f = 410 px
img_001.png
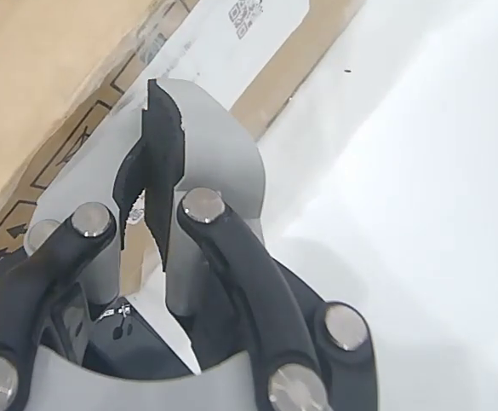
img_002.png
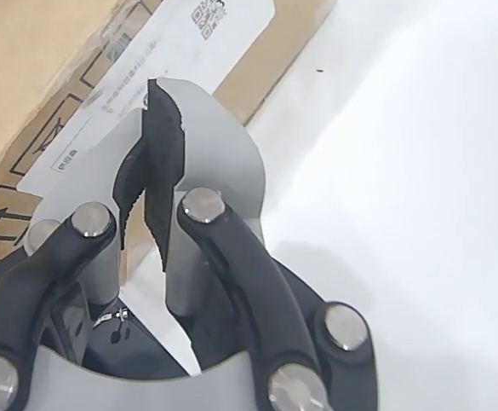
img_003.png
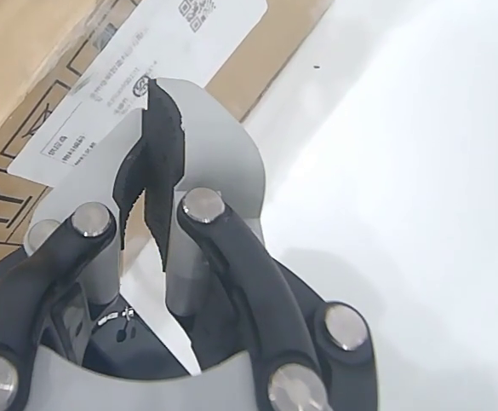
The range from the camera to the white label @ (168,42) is 6.0 inches.
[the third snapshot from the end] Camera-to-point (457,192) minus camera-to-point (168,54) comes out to 4.2 inches.
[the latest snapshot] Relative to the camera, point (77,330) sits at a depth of 3.3 inches.
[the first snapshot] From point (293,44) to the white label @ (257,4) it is 2.1 inches.
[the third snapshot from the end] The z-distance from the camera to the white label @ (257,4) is 5.7 inches.
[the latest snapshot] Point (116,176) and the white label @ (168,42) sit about 3.2 inches from each other.
